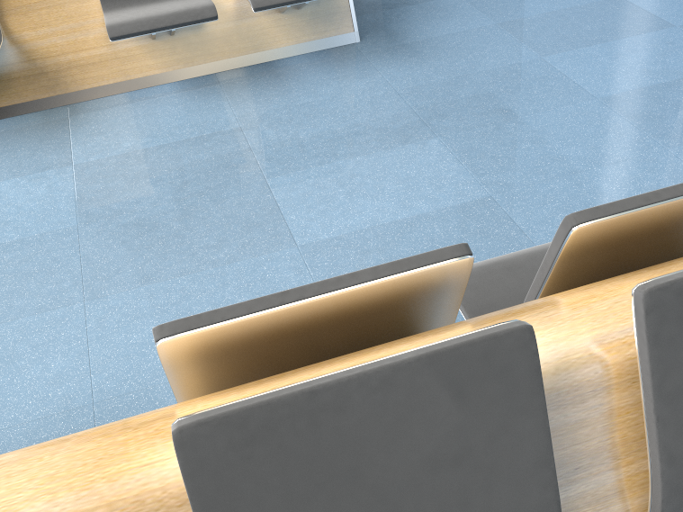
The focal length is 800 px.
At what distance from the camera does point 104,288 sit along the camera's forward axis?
8.85ft

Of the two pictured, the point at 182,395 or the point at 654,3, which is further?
the point at 654,3

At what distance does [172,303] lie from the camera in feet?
8.52

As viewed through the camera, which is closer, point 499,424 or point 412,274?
point 499,424

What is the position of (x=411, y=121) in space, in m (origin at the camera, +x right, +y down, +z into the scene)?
(0.30, -0.58, 3.44)

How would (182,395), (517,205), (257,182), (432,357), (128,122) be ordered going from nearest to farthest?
(432,357)
(182,395)
(517,205)
(257,182)
(128,122)

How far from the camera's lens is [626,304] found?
123 cm

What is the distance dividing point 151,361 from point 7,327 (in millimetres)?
556

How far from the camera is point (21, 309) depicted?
2.65 metres

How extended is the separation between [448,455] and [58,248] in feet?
7.26

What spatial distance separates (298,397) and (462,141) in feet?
7.91

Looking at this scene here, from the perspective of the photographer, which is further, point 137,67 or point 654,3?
point 654,3

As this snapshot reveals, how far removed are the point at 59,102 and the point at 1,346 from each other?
176 cm

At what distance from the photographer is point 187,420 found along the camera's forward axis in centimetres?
98

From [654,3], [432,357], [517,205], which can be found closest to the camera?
[432,357]

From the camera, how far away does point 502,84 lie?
3641 mm

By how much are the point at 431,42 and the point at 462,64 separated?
0.32 meters

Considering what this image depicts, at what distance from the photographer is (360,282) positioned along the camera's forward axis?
46.2 inches

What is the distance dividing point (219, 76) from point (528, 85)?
1.51m

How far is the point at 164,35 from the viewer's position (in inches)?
155

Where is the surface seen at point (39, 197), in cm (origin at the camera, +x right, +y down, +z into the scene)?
(-122, -24, 323)

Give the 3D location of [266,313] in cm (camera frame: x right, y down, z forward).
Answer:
(-11, 8, 114)

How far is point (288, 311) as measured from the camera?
1160 mm
